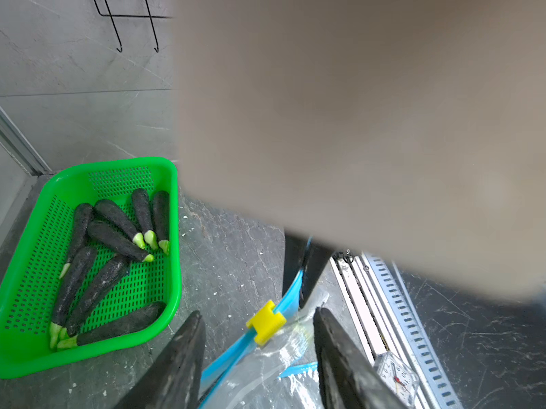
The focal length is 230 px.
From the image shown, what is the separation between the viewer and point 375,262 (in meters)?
0.55

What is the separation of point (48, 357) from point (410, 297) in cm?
62.5

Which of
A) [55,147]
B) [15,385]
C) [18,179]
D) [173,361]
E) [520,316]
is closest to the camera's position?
[173,361]

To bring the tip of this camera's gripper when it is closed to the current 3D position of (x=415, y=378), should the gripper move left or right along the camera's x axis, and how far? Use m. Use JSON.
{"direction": "right", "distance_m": 0.243}

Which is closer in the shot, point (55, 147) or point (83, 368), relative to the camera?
point (83, 368)

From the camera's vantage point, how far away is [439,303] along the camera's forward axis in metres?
0.51

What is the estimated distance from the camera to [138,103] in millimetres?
582

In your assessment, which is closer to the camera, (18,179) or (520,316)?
(520,316)

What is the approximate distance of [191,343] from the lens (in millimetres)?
74

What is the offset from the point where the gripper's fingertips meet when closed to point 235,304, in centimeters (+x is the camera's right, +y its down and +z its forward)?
(-6.9, 13.7, 35.8)

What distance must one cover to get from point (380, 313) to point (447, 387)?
13.6cm

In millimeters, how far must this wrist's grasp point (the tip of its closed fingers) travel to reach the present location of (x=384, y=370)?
422

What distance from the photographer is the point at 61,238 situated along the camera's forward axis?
449mm

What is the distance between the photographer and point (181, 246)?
512 millimetres

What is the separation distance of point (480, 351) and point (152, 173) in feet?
2.51

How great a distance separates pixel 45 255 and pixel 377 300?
65.8 centimetres

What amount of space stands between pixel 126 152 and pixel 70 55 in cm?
26.6

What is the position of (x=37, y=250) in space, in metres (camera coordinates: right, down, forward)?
(-0.430, 0.079, 0.392)

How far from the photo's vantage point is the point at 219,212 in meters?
0.58

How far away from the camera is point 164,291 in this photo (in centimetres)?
44.7

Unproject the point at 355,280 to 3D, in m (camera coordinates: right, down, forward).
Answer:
(0.179, 0.154, 0.519)

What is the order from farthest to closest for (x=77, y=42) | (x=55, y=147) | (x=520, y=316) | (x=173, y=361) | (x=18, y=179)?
(x=55, y=147) > (x=18, y=179) > (x=520, y=316) > (x=77, y=42) > (x=173, y=361)

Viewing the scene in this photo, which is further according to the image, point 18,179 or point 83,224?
point 18,179

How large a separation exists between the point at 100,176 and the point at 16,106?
10.65 inches

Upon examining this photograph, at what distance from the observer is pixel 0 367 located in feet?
0.93

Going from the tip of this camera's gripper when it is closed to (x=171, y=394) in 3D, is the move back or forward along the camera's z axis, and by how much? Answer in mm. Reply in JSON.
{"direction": "back", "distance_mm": 37}

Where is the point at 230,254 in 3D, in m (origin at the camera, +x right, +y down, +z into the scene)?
(-0.097, 0.104, 0.514)
